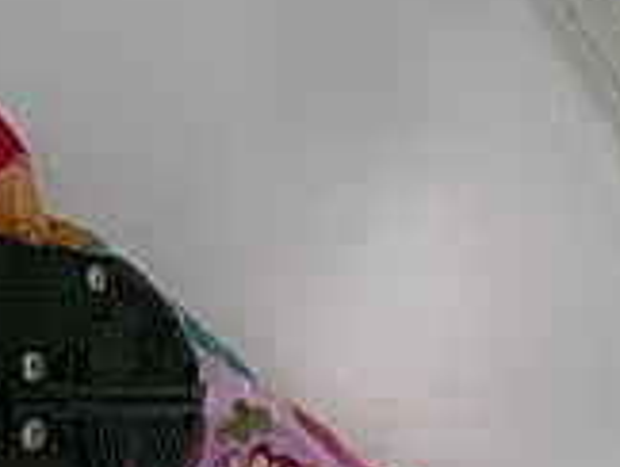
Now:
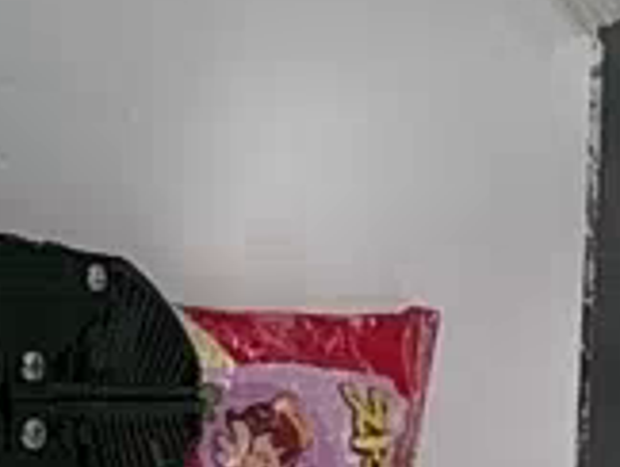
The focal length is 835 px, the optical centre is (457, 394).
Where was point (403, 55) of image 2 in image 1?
[511, 326]
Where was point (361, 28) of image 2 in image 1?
[470, 298]
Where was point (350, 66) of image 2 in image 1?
[446, 341]
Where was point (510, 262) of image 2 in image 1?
out of view
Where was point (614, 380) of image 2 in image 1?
out of view
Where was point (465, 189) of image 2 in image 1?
out of view
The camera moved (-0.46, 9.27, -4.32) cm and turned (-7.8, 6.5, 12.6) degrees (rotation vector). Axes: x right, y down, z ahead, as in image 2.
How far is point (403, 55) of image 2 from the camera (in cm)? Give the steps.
Same point in image 1: (511, 326)
Lens distortion: small
With the camera's turn undone = (511, 326) rotated by (7.8, -6.5, -12.6) degrees = (388, 210)
Shift in y = 210 − 55 = 155 px
Pixels from centre = 210 − 394 = -184 px
Depth = (focal length × move down − pixels from centre × move ahead) ÷ shift = (835 × 9.27 − (-184) × (-4.32)) ÷ 155 = (7740.45 − 794.88) ÷ 155 = 6945.57 ÷ 155 = 44.8 cm
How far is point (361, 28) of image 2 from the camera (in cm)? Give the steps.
Same point in image 1: (470, 298)
Lens distortion: small
With the camera's turn undone = (470, 298) rotated by (7.8, -6.5, -12.6) degrees = (340, 190)
Shift in y = 190 − 28 = 162 px
Pixels from centre = 190 − 394 = -204 px
Depth = (focal length × move down − pixels from centre × move ahead) ÷ shift = (835 × 9.27 − (-204) × (-4.32)) ÷ 162 = (7740.45 − 881.28) ÷ 162 = 6859.17 ÷ 162 = 42.3 cm
